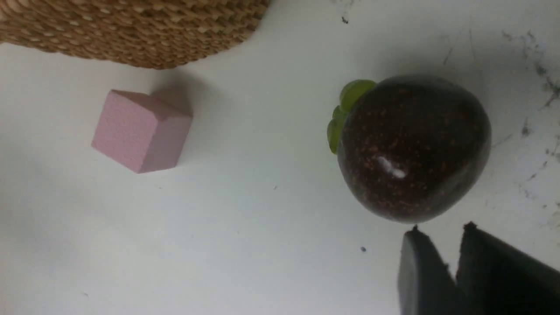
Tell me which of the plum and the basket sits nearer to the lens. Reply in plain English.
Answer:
That would be the plum.
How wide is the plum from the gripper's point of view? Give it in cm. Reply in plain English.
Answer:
About 6.0 cm.
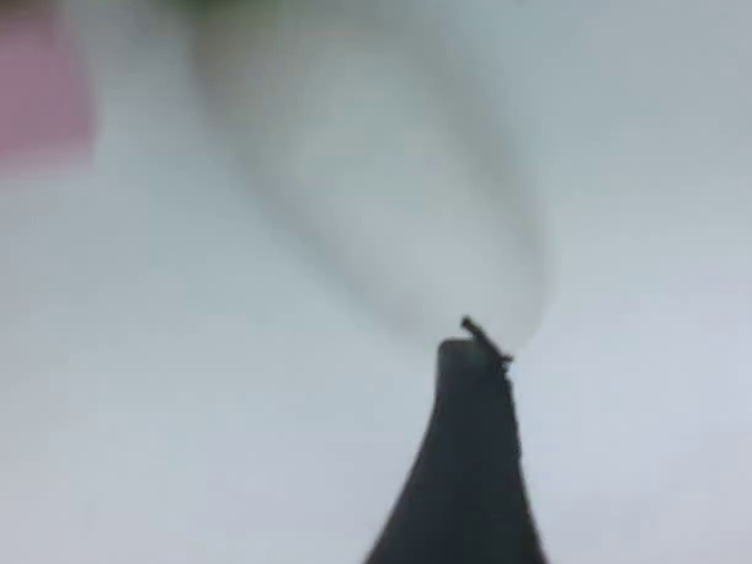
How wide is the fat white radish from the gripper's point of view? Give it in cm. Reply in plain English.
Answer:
About 6.0 cm.
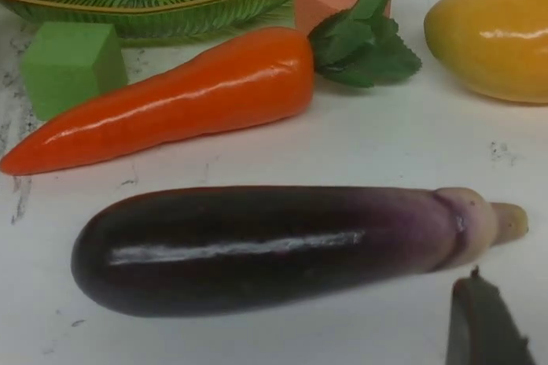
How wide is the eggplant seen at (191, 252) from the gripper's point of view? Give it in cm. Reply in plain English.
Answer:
About 4.0 cm.
